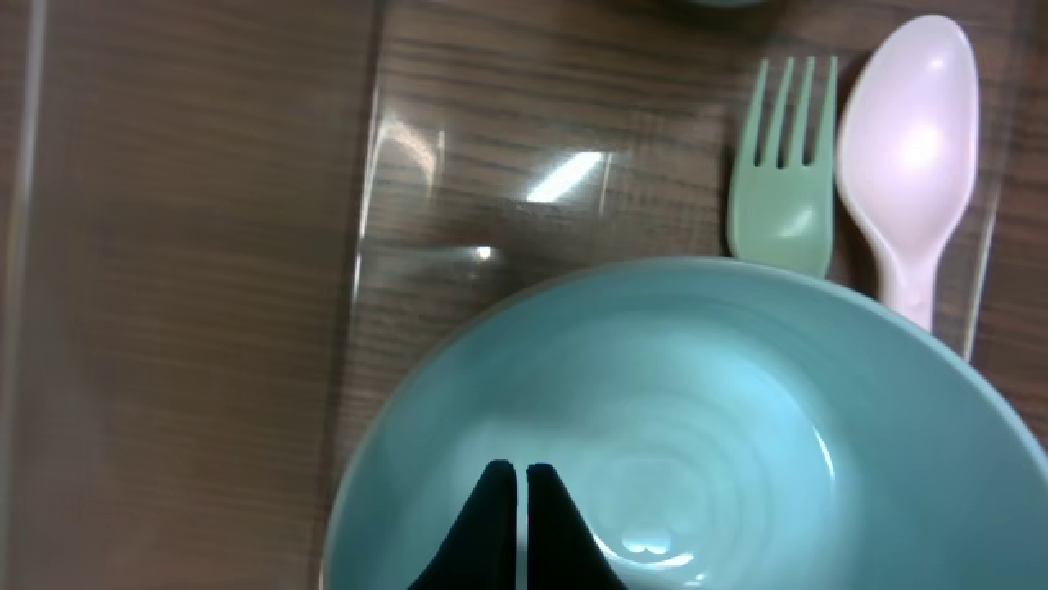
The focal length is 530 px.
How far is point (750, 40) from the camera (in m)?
0.134
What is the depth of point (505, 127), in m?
0.135
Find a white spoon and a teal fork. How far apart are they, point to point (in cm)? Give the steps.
White spoon: at (907, 141), depth ~ 12.5 cm
Teal fork: at (780, 197), depth ~ 13.1 cm
Gap in the image plane ~ 3.0 cm
Depth gap = 13.1 - 12.5 = 0.6 cm
Total distance = sqrt(gap in the image plane**2 + depth gap**2) = sqrt(3.0**2 + 0.6**2) = 3.1 cm
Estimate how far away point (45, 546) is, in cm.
13.9
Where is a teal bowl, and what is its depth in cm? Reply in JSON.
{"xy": [788, 451], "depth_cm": 12.6}
